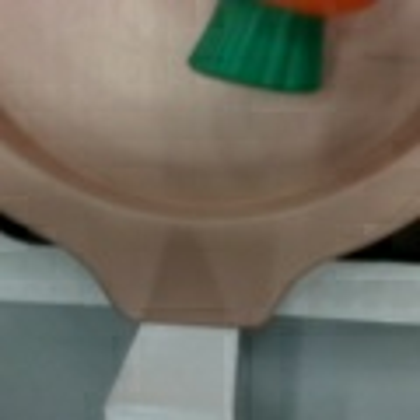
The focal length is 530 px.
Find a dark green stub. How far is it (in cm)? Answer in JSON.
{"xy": [250, 43], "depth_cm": 7.4}
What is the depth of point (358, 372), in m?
0.157
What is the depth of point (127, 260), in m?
0.097
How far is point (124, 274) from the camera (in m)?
0.097
